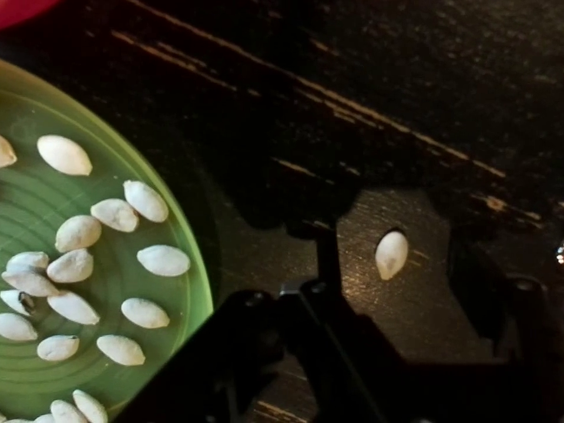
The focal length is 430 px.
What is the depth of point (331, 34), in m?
0.146
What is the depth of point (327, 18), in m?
0.145
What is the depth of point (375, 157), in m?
0.160
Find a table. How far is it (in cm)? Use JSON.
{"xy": [381, 76], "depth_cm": 15.0}
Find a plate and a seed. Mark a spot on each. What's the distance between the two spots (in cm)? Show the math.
Plate: pixel (110, 275), depth ≈ 17.4 cm
Seed: pixel (392, 254), depth ≈ 17.2 cm
Offset across the image ≈ 11.4 cm
Depth offset = 17.4 − 17.2 = 0.2 cm
Distance = √(offset across the image² + depth offset²) = √(11.4² + 0.2²) = 11.4 cm
